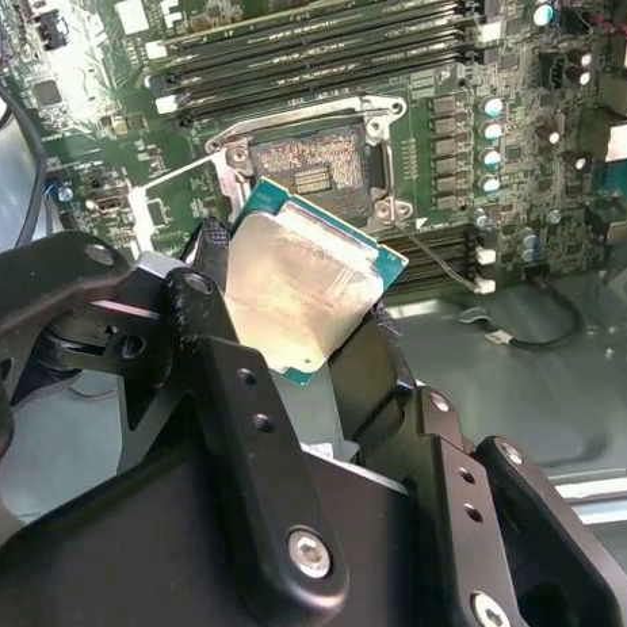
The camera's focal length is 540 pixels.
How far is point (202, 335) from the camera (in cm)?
9.5
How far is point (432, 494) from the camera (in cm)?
8.6
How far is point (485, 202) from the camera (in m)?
0.29
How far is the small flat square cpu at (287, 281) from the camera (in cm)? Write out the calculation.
Actual size ≈ 4.2 cm
Opposite edges: (229, 248), (359, 324)
Apparent size = √((359 − 229)² + (324 − 248)²) = 151 px
Depth = focal length × actual size ÷ apparent size = 540 × 4.2 ÷ 151 = 15.0 cm
